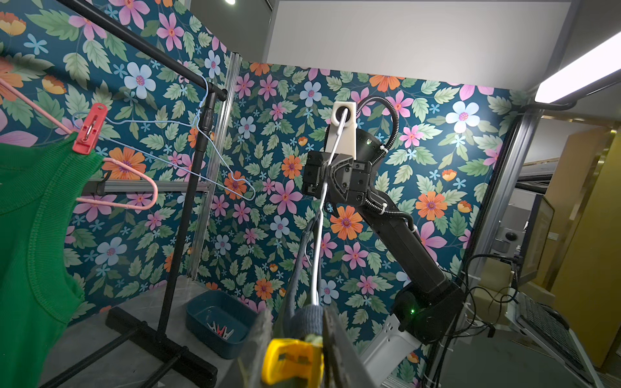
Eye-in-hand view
Query: Camera distance of the red clothespin seen at column 88, row 129?
Result: 22.7 cm
Query: I need the actual distance from the red clothespin seen at column 88, row 129 to the point at column 58, row 247, not the on-screen one.
Result: 13.1 cm
Query: Would you say the yellow clothespin seen at column 292, row 361 or the dark blue bin seen at column 218, row 318 is farther from the camera?
Result: The dark blue bin
Query: depth of the point at column 131, row 111
Result: 62.8 cm
Query: What's the camera's distance to the point at column 381, row 170?
Result: 74.0 cm
Query: What's the range from the camera to the point at column 331, row 317?
Result: 8.4 cm
Query: Estimate the depth separation of the point at column 169, row 65 relative to the point at column 43, row 291.
Result: 17.4 cm
Query: Which one's nearer, the point at column 341, row 242 or the point at column 58, row 247?
Result: The point at column 58, row 247
